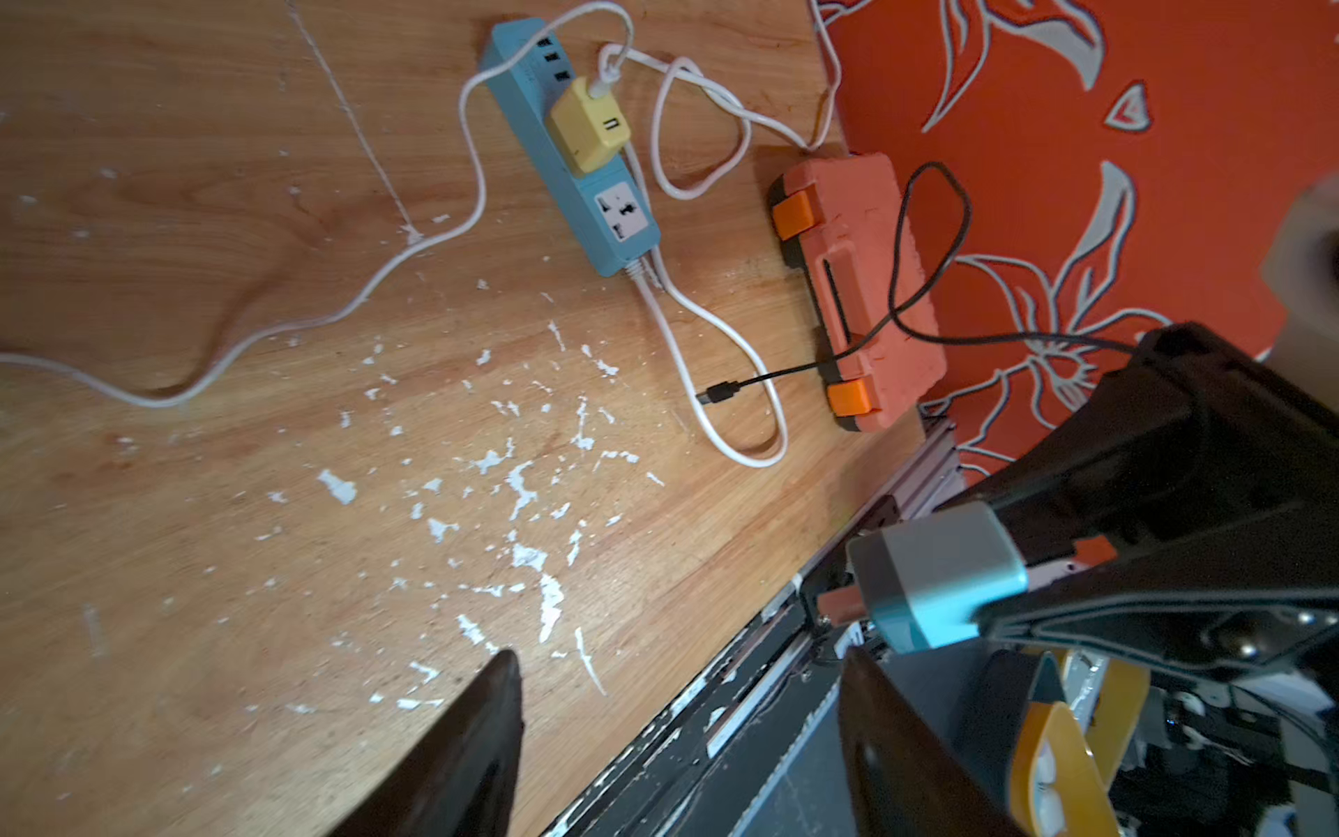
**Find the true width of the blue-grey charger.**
4.6 cm

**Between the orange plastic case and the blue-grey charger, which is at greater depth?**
the orange plastic case

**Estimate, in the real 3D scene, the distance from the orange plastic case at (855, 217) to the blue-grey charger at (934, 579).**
44.0 cm

